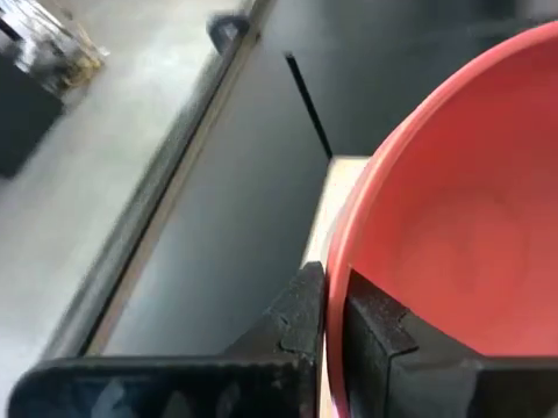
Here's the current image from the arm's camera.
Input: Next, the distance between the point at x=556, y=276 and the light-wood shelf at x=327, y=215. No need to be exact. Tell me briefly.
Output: Close to 23 centimetres.
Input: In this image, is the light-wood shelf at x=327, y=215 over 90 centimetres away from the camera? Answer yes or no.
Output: No.
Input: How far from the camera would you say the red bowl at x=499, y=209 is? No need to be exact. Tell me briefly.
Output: Close to 13 centimetres.
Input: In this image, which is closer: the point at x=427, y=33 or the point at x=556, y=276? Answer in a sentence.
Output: It's the point at x=556, y=276.
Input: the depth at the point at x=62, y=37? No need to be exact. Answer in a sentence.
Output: It's 296 centimetres away.
